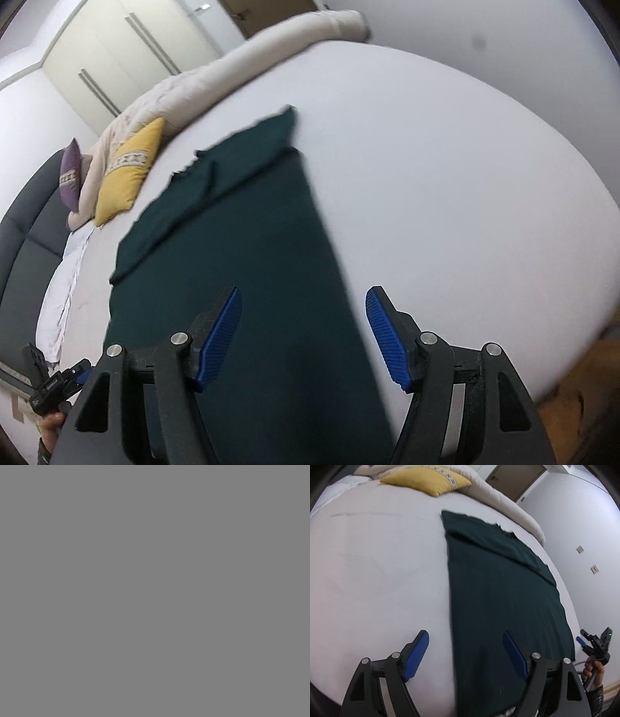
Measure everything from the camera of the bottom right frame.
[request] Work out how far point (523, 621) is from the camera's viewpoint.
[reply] 0.20 m or so.
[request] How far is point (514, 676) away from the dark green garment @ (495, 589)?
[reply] My estimate is 0.15 m.
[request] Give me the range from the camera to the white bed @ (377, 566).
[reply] It's about 0.13 m away.
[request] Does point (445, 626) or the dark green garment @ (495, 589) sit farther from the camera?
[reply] The dark green garment @ (495, 589), by depth.
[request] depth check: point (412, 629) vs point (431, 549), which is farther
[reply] Farther: point (431, 549)
